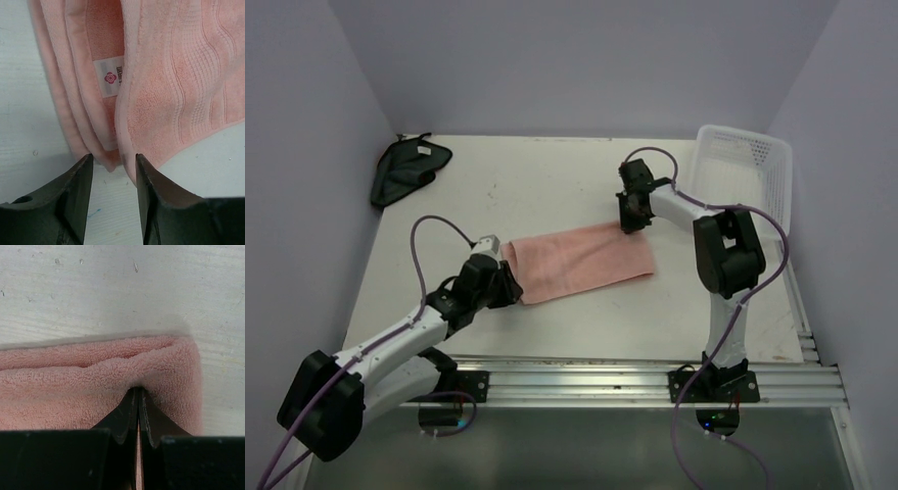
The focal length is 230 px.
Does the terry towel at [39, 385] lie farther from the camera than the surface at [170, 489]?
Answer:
yes
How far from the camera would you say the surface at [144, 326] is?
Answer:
0.135 m
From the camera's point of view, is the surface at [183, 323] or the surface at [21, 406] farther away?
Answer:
the surface at [21, 406]
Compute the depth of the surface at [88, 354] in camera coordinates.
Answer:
0.138 m
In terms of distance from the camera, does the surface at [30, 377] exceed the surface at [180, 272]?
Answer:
yes
